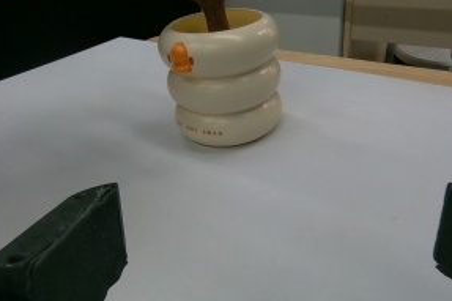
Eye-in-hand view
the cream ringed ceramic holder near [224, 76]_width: 9.5 cm
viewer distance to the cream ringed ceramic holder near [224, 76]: 26.9 cm
